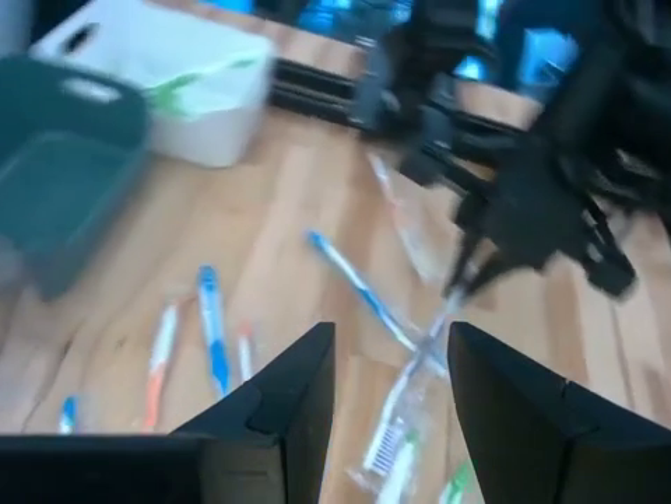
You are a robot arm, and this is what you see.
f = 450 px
Which one is closer up, the point at x=579, y=140 or the point at x=354, y=198? Answer in a sentence. Of the point at x=579, y=140 and the point at x=354, y=198, nearest the camera position is the point at x=579, y=140.
Looking at this photo, what's the depth of the point at x=534, y=234, in centimeters? Answer in a sentence. The point at x=534, y=234 has a depth from the camera of 26.9cm.
Is the distance from the camera to the point at x=624, y=101 greater than the distance to the point at x=123, y=104? no
The point at x=471, y=305 — depth, in centimeters? Answer in a sentence. From the look of it, the point at x=471, y=305 is 43.2cm from the camera.
For this image, determine the depth of the point at x=214, y=88. [centimeters] Tell me briefly. The camera is separated from the point at x=214, y=88 by 48.1cm.
